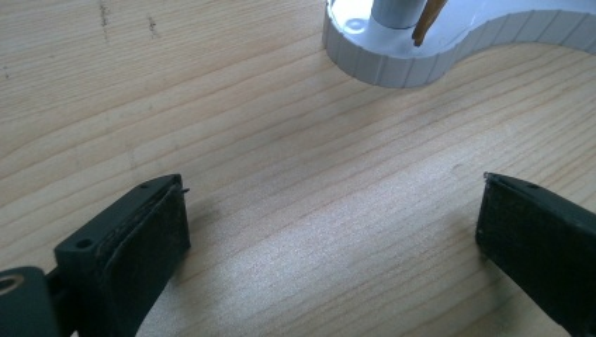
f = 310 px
Using depth, how far is point (578, 118) from point (532, 63)?
Answer: 0.029 meters
Along the viewing direction, how far away is point (578, 118)?
Answer: 0.115 meters
Give me the range from the camera to point (132, 169).
Answer: 0.107 meters
